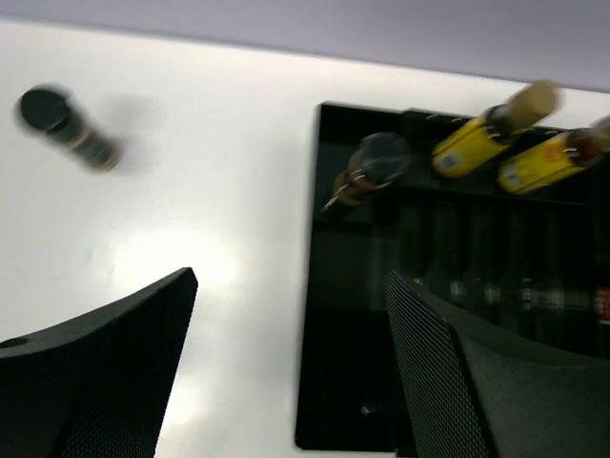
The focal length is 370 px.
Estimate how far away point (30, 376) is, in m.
0.063
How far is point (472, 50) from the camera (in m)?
0.431
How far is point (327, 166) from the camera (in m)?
0.400
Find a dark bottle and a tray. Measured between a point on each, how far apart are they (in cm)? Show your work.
Dark bottle: pixel (45, 110), depth ≈ 28.1 cm
Tray: pixel (507, 239), depth ≈ 40.4 cm
Gap across the image ≈ 43.2 cm
Depth gap = 40.4 − 28.1 = 12.3 cm
Total distance = √(gap across the image² + depth gap²) = √(43.2² + 12.3²) = 44.9 cm
